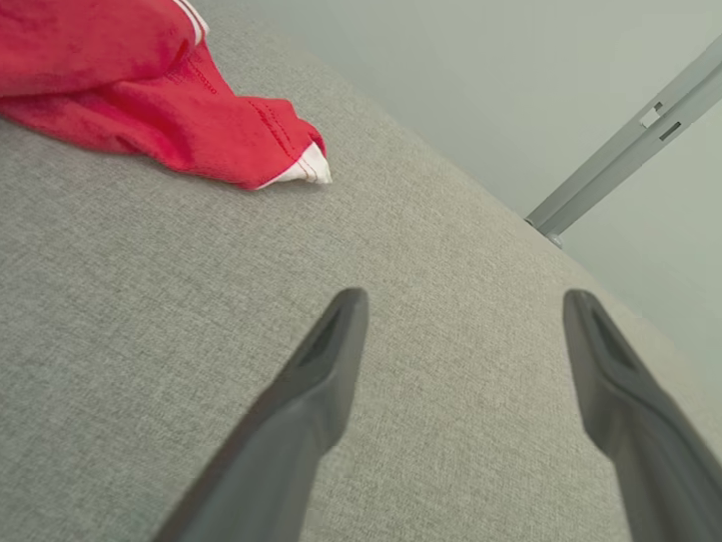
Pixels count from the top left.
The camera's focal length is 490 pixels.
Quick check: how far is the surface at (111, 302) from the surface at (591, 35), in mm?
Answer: about 651 millimetres
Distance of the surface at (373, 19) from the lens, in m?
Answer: about 0.672 metres
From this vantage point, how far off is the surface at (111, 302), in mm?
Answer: about 191 millimetres
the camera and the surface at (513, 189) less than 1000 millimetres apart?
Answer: yes
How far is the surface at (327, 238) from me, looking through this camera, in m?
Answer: about 0.266 metres
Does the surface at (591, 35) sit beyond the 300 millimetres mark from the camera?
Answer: yes
